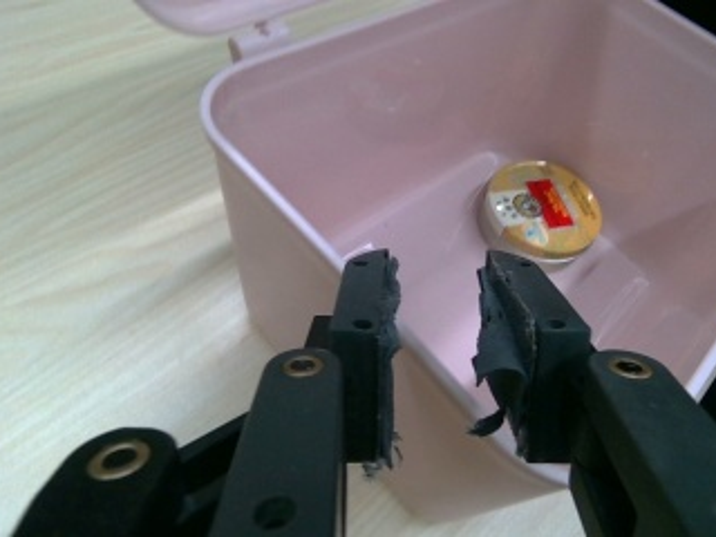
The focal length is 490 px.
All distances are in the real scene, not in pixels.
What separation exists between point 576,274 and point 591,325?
0.03 meters

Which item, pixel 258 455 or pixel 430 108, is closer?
pixel 258 455

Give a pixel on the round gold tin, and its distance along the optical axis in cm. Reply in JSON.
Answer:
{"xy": [542, 209], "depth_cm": 27.7}

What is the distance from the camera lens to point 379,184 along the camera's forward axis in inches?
10.81

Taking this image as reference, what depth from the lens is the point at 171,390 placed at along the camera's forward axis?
0.742ft

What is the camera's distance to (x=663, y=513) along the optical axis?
0.154 ft

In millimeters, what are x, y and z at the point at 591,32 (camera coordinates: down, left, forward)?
(-124, -123, 245)

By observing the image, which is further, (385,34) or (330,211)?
(330,211)

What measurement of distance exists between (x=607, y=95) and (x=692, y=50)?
4.6 centimetres

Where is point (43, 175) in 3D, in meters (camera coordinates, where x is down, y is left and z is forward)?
(-0.052, 0.174, 0.283)

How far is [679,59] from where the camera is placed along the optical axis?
0.22 m

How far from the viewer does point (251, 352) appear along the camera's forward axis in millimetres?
239

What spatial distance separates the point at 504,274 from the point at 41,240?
0.828 feet

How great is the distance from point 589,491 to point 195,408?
19.1 centimetres

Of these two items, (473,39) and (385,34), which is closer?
(385,34)

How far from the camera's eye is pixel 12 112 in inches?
12.01

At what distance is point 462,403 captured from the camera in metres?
0.10

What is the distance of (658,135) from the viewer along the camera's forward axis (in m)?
0.24
